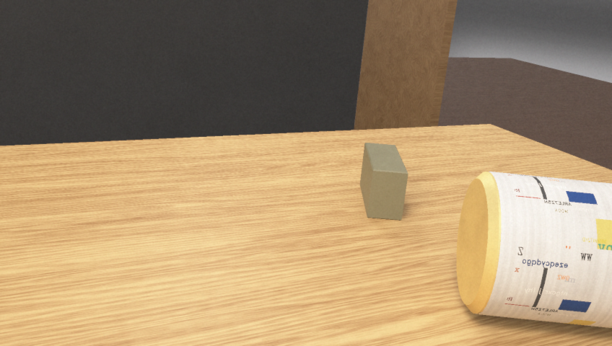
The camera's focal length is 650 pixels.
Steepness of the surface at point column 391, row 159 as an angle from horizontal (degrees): 0
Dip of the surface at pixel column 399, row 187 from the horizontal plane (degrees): 90
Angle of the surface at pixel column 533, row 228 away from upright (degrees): 38
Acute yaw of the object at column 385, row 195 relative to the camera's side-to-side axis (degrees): 90
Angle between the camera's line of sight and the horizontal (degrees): 18
